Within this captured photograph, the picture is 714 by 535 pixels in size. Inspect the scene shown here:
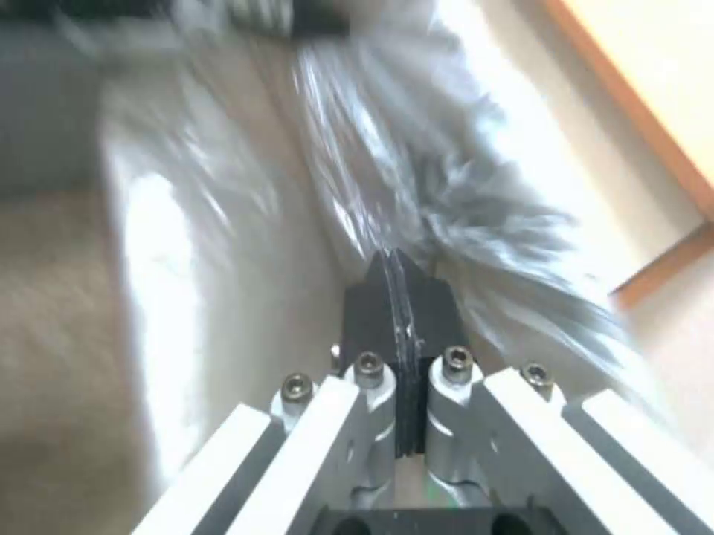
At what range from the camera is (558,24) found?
12.06 inches

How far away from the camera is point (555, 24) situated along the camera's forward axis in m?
0.31

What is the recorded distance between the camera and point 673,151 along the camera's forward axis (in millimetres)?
247

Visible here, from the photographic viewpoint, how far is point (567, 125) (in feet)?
1.05

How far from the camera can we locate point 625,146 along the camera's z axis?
0.28 meters

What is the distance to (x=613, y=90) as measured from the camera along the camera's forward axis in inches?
10.85

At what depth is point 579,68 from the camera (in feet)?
0.99

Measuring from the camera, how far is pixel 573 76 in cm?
30.9
